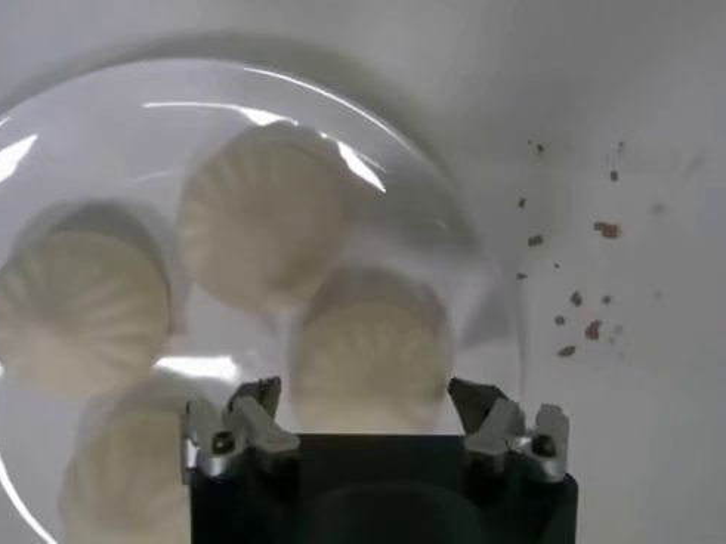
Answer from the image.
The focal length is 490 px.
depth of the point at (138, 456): 0.221 m
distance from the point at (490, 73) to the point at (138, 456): 0.261 m
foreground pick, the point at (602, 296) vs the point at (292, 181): The point at (292, 181)
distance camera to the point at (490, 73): 0.265 m
